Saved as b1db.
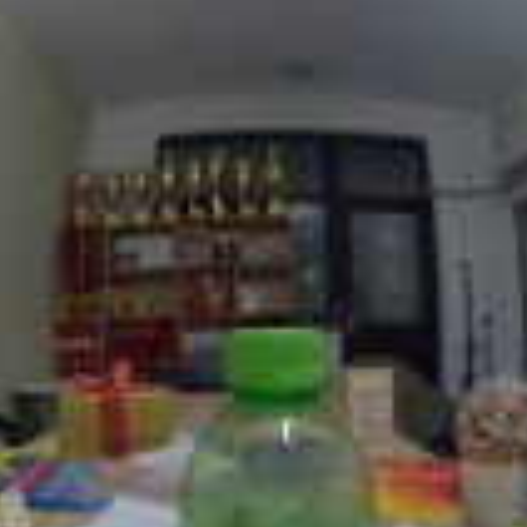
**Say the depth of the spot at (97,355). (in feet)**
9.8ft.

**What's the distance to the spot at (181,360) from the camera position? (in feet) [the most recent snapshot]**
9.8ft.

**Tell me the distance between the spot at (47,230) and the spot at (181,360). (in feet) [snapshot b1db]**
4.5ft.

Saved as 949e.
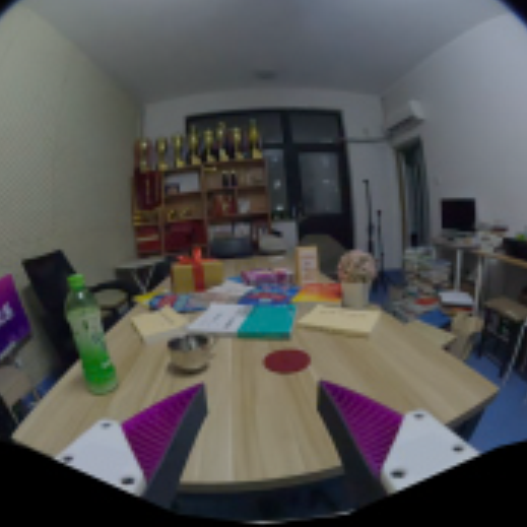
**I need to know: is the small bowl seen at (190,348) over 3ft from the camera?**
No.

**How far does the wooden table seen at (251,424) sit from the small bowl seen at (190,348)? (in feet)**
0.7ft.

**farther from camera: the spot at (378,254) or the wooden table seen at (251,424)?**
The spot at (378,254).

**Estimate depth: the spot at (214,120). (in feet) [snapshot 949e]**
11.0ft.

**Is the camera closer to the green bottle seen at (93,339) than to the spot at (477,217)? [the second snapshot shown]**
Yes.

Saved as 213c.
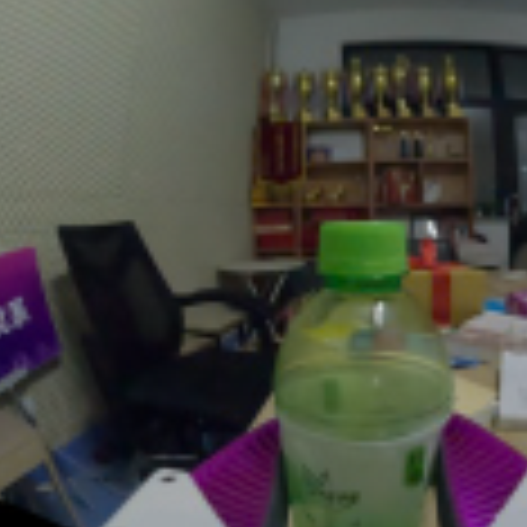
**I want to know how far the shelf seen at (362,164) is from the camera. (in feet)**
10.1ft.

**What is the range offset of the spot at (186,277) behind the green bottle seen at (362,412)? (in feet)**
7.3ft.

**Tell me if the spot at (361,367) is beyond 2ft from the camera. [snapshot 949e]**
No.

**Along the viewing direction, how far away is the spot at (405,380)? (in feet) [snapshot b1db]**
8.8ft.

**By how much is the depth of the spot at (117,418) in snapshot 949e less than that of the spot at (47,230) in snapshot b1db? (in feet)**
8.5ft.

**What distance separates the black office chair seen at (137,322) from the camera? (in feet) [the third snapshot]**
4.3ft.

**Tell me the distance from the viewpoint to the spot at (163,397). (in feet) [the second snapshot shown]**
1.3ft.

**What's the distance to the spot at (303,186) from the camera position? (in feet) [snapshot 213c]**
10.5ft.

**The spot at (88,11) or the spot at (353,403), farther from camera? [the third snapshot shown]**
The spot at (88,11).

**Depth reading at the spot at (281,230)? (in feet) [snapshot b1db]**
10.9ft.

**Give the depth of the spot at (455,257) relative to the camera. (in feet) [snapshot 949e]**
8.2ft.

